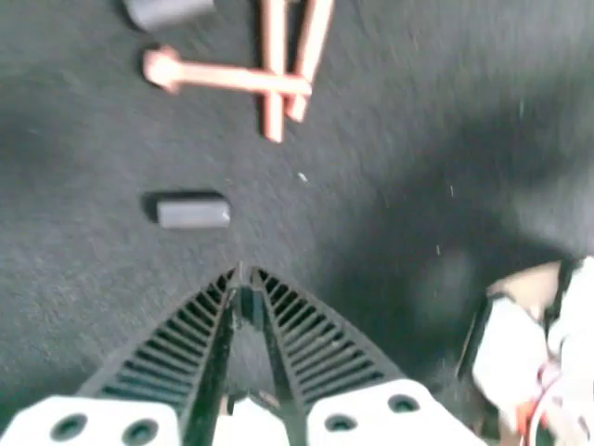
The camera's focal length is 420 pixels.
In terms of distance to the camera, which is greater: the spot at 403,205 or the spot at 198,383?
spot at 403,205
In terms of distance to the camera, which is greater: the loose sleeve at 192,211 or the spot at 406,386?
loose sleeve at 192,211
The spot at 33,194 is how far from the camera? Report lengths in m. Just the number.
0.219
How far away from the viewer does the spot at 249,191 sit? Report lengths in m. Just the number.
0.226
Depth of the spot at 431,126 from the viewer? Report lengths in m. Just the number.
0.223
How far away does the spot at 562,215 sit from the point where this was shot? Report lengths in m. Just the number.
0.238
